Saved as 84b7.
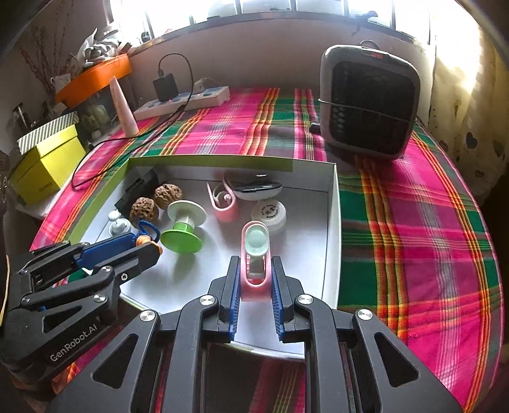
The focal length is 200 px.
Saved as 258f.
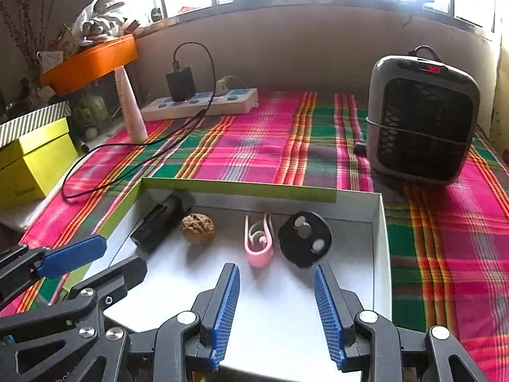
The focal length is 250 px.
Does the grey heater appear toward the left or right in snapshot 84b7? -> Right
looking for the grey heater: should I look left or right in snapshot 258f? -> Right
